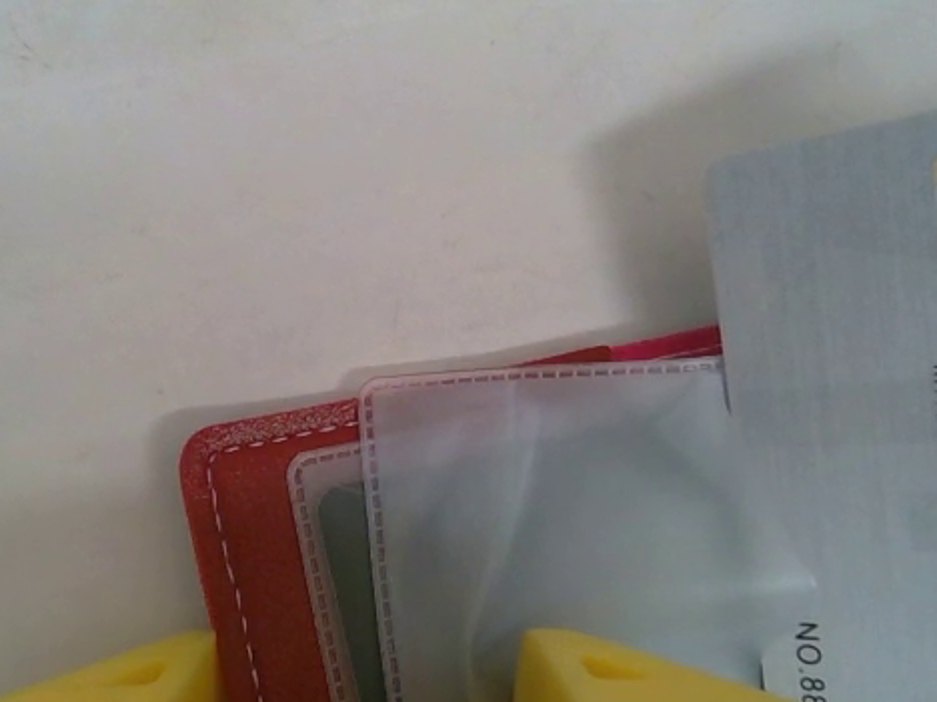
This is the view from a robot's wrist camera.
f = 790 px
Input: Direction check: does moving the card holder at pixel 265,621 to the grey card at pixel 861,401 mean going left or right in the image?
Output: right
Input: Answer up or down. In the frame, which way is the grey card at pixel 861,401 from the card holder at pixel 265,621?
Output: up
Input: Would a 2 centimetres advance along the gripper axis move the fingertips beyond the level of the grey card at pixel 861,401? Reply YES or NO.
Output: YES
